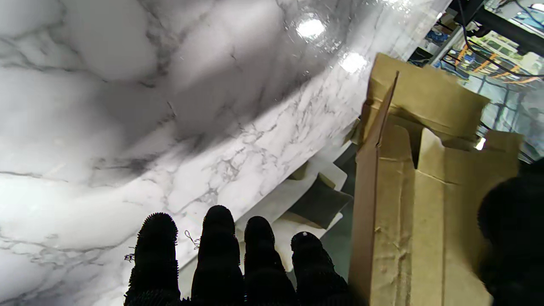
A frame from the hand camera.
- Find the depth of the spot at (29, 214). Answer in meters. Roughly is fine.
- 0.12 m
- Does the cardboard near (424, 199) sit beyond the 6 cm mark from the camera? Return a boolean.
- true
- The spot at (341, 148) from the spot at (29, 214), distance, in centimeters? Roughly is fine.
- 110 cm
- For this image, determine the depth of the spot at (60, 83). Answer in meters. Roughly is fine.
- 0.09 m
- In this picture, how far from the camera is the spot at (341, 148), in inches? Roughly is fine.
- 44 in
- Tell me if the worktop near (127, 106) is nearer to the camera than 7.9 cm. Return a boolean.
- false
